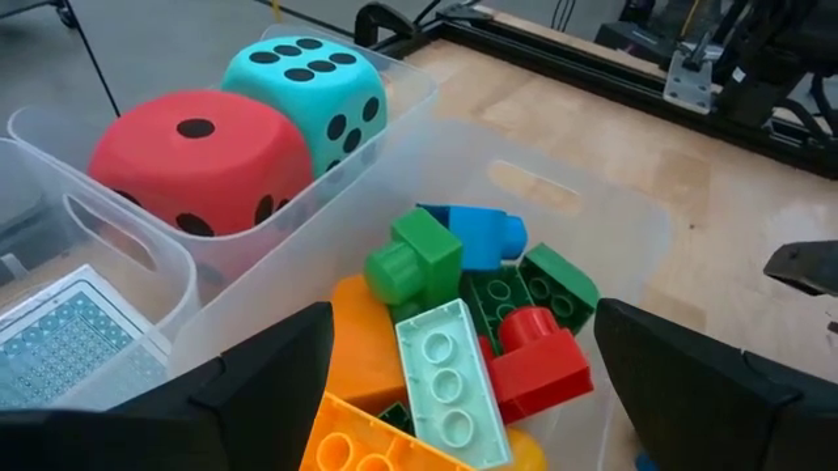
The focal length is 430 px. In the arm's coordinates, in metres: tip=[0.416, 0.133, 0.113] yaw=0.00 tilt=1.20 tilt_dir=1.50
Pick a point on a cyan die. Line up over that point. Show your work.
Cyan die: pixel (308, 85)
Spot straight below the gripper: (416, 439)
Offset right in the image ~ -0.072 m
Offset up in the image ~ 0.164 m
Image right, in the arm's axes = (cos(yaw), sin(yaw)) = (cos(0.00), sin(0.00)) = (1.000, 0.000)
Image up, in the arm's axes = (-sin(yaw), cos(yaw)) = (0.000, 1.000)
Move = offset right * image right + offset up * image up = -0.072 * (1.000, 0.000) + 0.164 * (0.000, 1.000) = (-0.072, 0.164) m
Goal = tip + move = (0.416, 0.133) + (-0.072, 0.164) = (0.344, 0.297) m
Length of the move = sqrt((-0.072)**2 + 0.164**2) = 0.179 m
Lined up already (within 0.02 m)? 0.179 >= 0.02, so no
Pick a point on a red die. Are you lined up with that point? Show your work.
Red die: pixel (197, 165)
Spot straight below the gripper: (416, 439)
Offset right in the image ~ -0.104 m
Offset up in the image ~ 0.089 m
Image right, in the arm's axes = (cos(yaw), sin(yaw)) = (cos(0.00), sin(0.00)) = (1.000, 0.000)
Image up, in the arm's axes = (-sin(yaw), cos(yaw)) = (0.000, 1.000)
Move = offset right * image right + offset up * image up = -0.104 * (1.000, 0.000) + 0.089 * (0.000, 1.000) = (-0.104, 0.089) m
Goal = tip + move = (0.416, 0.133) + (-0.104, 0.089) = (0.312, 0.222) m
Length of the move = sqrt((-0.104)**2 + 0.089**2) = 0.137 m
Lined up (within 0.02 m)? 0.137 >= 0.02, so no
